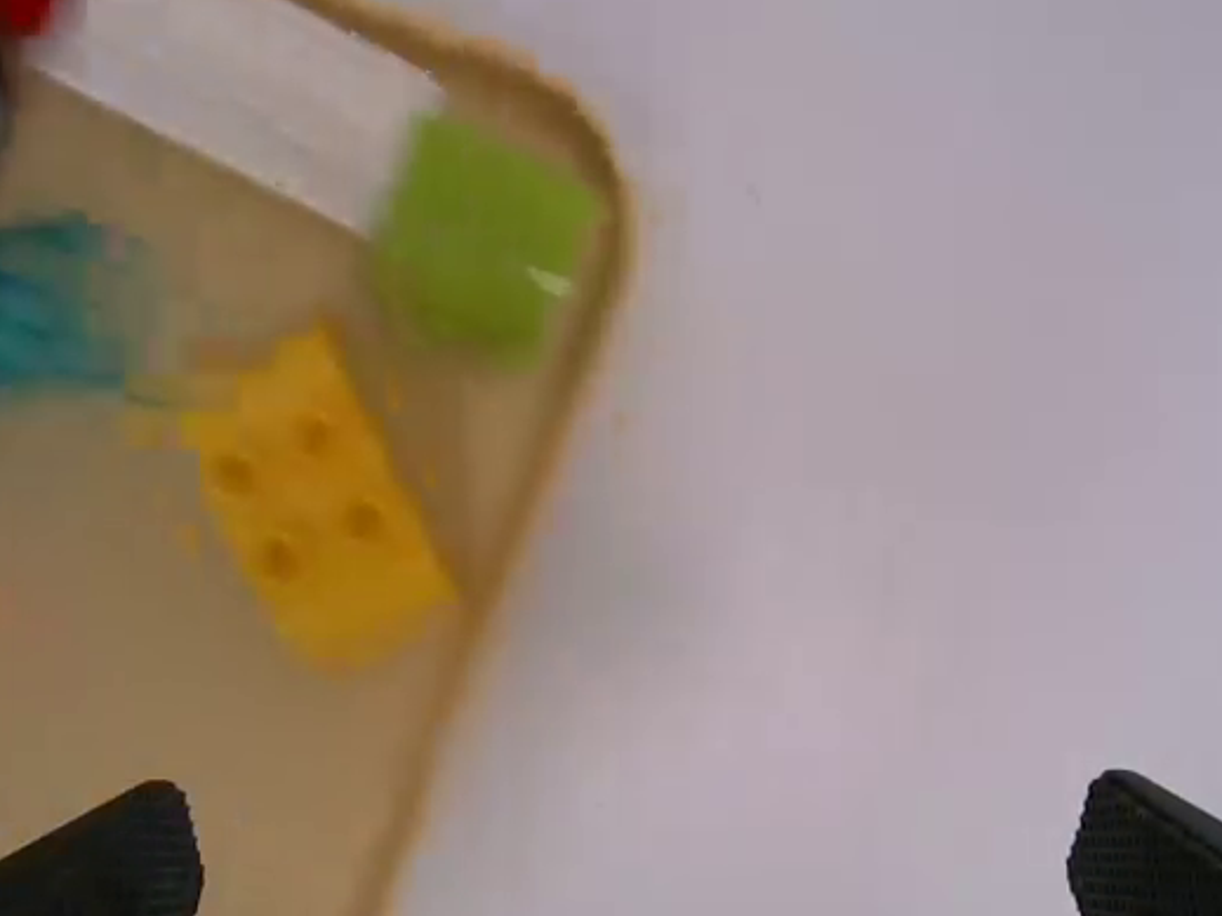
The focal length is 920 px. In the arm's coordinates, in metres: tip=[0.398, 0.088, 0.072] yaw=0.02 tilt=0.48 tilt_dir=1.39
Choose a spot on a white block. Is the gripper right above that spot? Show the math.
White block: at (227, 67)
Where the gripper would land: (589, 664)
Offset right in the image ≈ -0.067 m
Offset up in the image ≈ 0.114 m
Image right, in the arm's axes = (cos(yaw), sin(yaw)) = (cos(0.02), sin(0.02)) = (1.000, 0.020)
Image up, in the arm's axes = (-sin(yaw), cos(yaw)) = (-0.020, 1.000)
Move = offset right × image right + offset up × image up = -0.067 × (1.000, 0.020) + 0.114 × (-0.020, 1.000) = (-0.069, 0.113) m
Target = tip + move = (0.398, 0.088) + (-0.069, 0.113) = (0.329, 0.201) m
Distance to move = √((-0.069)² + 0.113²) = 0.132 m
Lined up (within 0.02 m)? 0.132 ≥ 0.02, so no
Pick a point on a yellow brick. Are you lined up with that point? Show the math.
Yellow brick: at (326, 498)
Where the gripper would land: (589, 664)
Offset right in the image ≈ -0.048 m
Offset up in the image ≈ 0.036 m
Image right, in the arm's axes = (cos(yaw), sin(yaw)) = (cos(0.02), sin(0.02)) = (1.000, 0.020)
Image up, in the arm's axes = (-sin(yaw), cos(yaw)) = (-0.020, 1.000)
Move = offset right × image right + offset up × image up = -0.048 × (1.000, 0.020) + 0.036 × (-0.020, 1.000) = (-0.049, 0.035) m
Target = tip + move = (0.398, 0.088) + (-0.049, 0.035) = (0.349, 0.123) m
Distance to move = √((-0.049)² + 0.035²) = 0.060 m
Lined up (within 0.02 m)? 0.060 ≥ 0.02, so no
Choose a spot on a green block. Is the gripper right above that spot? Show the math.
Green block: at (481, 239)
Where the gripper would land: (589, 664)
Offset right in the image ≈ -0.020 m
Offset up in the image ≈ 0.080 m
Image right, in the arm's axes = (cos(yaw), sin(yaw)) = (cos(0.02), sin(0.02)) = (1.000, 0.020)
Image up, in the arm's axes = (-sin(yaw), cos(yaw)) = (-0.020, 1.000)
Move = offset right × image right + offset up × image up = -0.020 × (1.000, 0.020) + 0.080 × (-0.020, 1.000) = (-0.022, 0.080) m
Target = tip + move = (0.398, 0.088) + (-0.022, 0.080) = (0.376, 0.168) m
Distance to move = √((-0.022)² + 0.080²) = 0.083 m
Lined up (within 0.02 m)? 0.083 ≥ 0.02, so no
